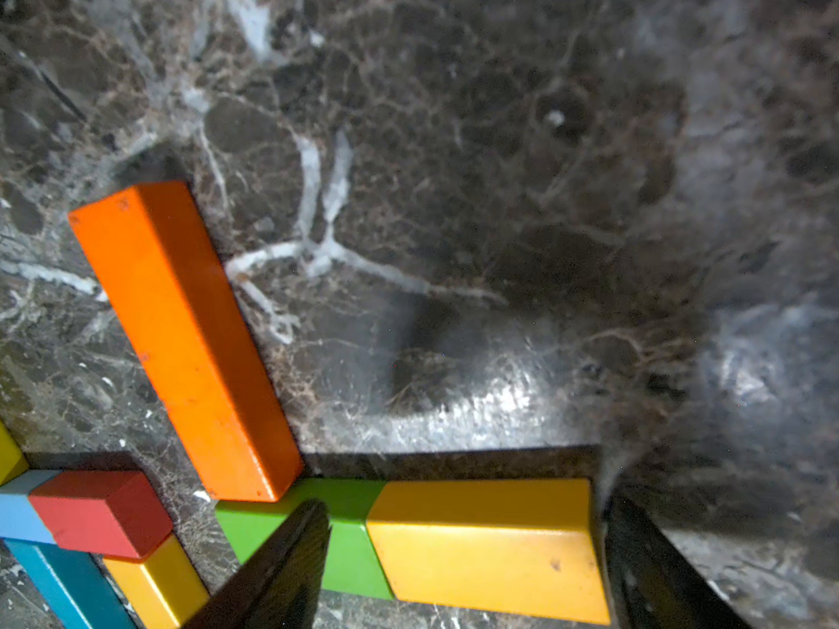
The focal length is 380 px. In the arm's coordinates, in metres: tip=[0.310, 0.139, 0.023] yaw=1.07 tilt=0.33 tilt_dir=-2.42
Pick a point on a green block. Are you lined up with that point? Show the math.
Green block: pixel (352, 570)
Where the gripper would land: (467, 508)
Offset right in the image: about -0.034 m
Offset up in the image: about -0.031 m
Image right, in the arm's axes = (cos(yaw), sin(yaw)) = (cos(1.07), sin(1.07)) = (0.480, 0.877)
Image up, in the arm's axes = (-sin(yaw), cos(yaw)) = (-0.877, 0.480)
Move = offset right * image right + offset up * image up = -0.034 * (0.480, 0.877) + (-0.031) * (-0.877, 0.480) = (0.011, -0.045) m
Target = tip + move = (0.310, 0.139) + (0.011, -0.045) = (0.321, 0.094) m
Length of the move = sqrt(0.011^2 + (-0.045)^2) = 0.046 m
Lined up (within 0.02 m)? 0.046 >= 0.02, so no
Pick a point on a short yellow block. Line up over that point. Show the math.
Short yellow block: pixel (159, 582)
Where the gripper would land: (467, 508)
Offset right in the image: about -0.135 m
Offset up in the image: about -0.083 m
Image right, in the arm's axes = (cos(yaw), sin(yaw)) = (cos(1.07), sin(1.07)) = (0.480, 0.877)
Image up, in the arm's axes = (-sin(yaw), cos(yaw)) = (-0.877, 0.480)
Move = offset right * image right + offset up * image up = -0.135 * (0.480, 0.877) + (-0.083) * (-0.877, 0.480) = (0.008, -0.158) m
Target = tip + move = (0.310, 0.139) + (0.008, -0.158) = (0.318, -0.019) m
Length of the move = sqrt(0.008^2 + (-0.158)^2) = 0.158 m
Lined up before the move (within 0.02 m)? 0.158 >= 0.02, so no
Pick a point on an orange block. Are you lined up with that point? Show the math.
Orange block: pixel (140, 232)
Where the gripper would land: (467, 508)
Offset right in the image: about -0.082 m
Offset up in the image: about 0.061 m
Image right, in the arm's axes = (cos(yaw), sin(yaw)) = (cos(1.07), sin(1.07)) = (0.480, 0.877)
Image up, in the arm's axes = (-sin(yaw), cos(yaw)) = (-0.877, 0.480)
Move = offset right * image right + offset up * image up = -0.082 * (0.480, 0.877) + 0.061 * (-0.877, 0.480) = (-0.093, -0.043) m
Target = tip + move = (0.310, 0.139) + (-0.093, -0.043) = (0.217, 0.096) m
Length of the move = sqrt((-0.093)^2 + (-0.043)^2) = 0.102 m
Lined up (within 0.02 m)? 0.102 >= 0.02, so no
